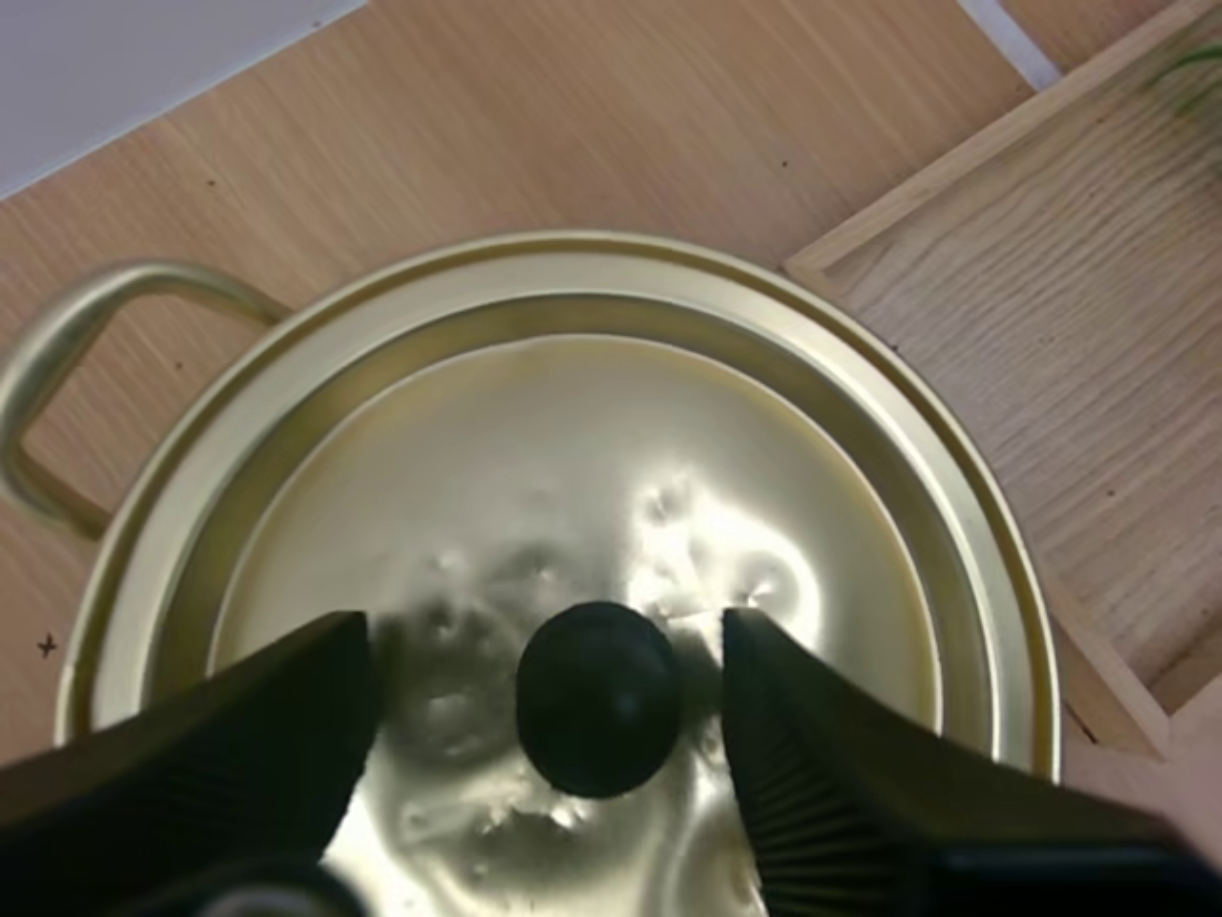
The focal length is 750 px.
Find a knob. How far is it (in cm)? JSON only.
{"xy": [596, 698], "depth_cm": 10.9}
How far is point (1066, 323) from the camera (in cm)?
21.9
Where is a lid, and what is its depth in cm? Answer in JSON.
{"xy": [575, 440], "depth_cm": 13.9}
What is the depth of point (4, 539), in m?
0.193
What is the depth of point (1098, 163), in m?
0.230
